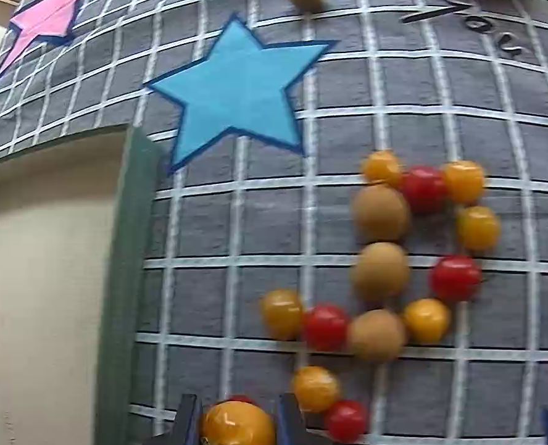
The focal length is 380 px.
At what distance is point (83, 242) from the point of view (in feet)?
0.741

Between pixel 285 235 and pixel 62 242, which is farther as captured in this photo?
pixel 62 242

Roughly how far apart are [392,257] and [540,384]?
9.9cm

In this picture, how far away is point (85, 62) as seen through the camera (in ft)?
0.933

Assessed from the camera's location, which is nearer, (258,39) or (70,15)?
(258,39)

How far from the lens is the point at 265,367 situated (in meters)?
0.175

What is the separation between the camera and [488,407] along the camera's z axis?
0.142 m

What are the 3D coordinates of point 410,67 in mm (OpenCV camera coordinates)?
(81, -95, 203)

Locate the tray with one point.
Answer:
[28, 285]

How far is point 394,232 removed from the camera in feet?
0.540

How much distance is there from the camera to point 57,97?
287 mm

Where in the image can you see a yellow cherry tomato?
(237, 438)

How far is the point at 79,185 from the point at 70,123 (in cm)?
6.8

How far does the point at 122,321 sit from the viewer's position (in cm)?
18.0

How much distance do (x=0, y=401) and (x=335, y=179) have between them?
28.5 centimetres

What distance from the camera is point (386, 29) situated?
0.215m

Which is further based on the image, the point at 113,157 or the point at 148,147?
the point at 113,157

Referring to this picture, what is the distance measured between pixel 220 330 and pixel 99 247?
0.321ft

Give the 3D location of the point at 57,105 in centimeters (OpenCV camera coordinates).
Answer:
(-18.2, -11.3, 28.4)
